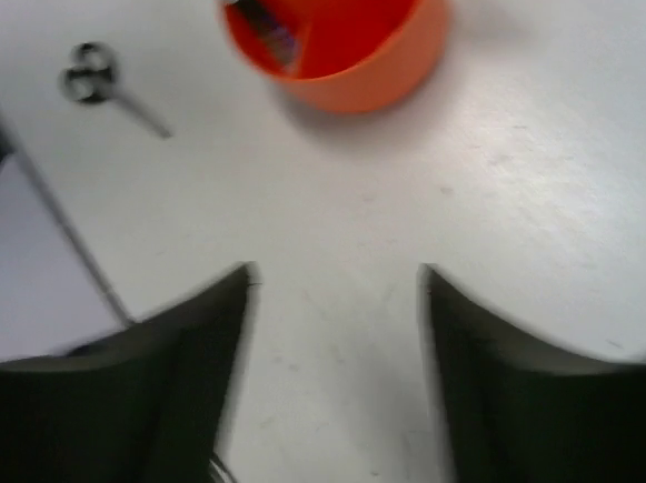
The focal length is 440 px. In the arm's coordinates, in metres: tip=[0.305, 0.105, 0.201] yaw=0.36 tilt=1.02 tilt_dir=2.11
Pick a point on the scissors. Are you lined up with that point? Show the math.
Scissors: pixel (90, 83)
Spot straight below the gripper: (417, 269)
Error right in the picture ~ -0.336 m
Error up in the picture ~ 0.188 m
Picture right, in the arm's axes = (cos(yaw), sin(yaw)) = (cos(0.36), sin(0.36)) = (0.936, 0.352)
Picture up, in the arm's axes = (-sin(yaw), cos(yaw)) = (-0.352, 0.936)
Move = error right * picture right + error up * picture up = -0.336 * (0.936, 0.352) + 0.188 * (-0.352, 0.936) = (-0.381, 0.058) m
New position = tip + move = (0.305, 0.105) + (-0.381, 0.058) = (-0.076, 0.163) m
Distance to move = sqrt((-0.381)**2 + 0.058**2) = 0.385 m
Lined up (within 0.02 m)? 0.385 >= 0.02, so no
